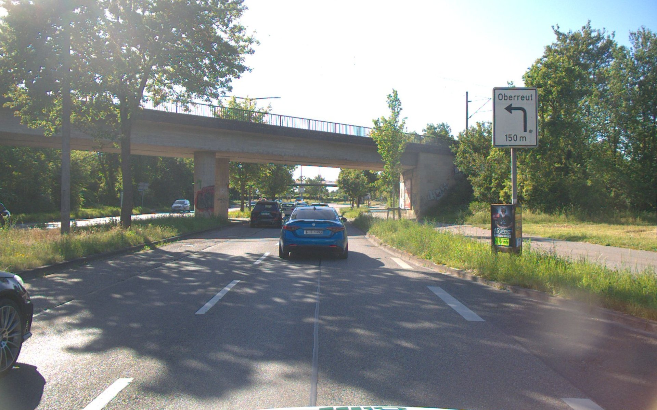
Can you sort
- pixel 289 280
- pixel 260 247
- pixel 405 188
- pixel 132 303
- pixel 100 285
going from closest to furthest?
pixel 132 303
pixel 100 285
pixel 289 280
pixel 260 247
pixel 405 188

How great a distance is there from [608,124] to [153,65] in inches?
1311

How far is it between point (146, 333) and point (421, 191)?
139ft

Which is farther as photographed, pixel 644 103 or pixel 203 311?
pixel 644 103

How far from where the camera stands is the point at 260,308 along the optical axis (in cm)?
808

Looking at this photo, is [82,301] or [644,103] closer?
[82,301]

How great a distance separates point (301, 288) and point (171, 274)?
10.2 ft

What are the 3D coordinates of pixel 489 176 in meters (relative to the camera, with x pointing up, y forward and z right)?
(1.78, 40.05, 11.27)

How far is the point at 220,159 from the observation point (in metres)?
41.0

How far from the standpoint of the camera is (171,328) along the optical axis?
651 centimetres

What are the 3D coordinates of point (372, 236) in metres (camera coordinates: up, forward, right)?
(-1.51, 24.84, 1.74)

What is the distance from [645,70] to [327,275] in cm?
3488

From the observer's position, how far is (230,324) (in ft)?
22.4

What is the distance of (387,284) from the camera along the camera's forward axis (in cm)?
1058

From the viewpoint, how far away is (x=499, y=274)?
1088 cm

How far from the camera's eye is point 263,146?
37.2 m

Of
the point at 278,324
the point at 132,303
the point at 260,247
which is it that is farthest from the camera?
the point at 260,247

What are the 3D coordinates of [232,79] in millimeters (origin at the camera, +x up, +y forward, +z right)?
(3944, 18626, -3428)

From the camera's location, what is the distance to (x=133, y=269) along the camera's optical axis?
39.5 ft

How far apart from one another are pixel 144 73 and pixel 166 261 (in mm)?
7600

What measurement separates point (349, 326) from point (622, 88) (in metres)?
36.7

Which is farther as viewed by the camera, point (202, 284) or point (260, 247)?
point (260, 247)

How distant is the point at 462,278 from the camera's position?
1176 centimetres
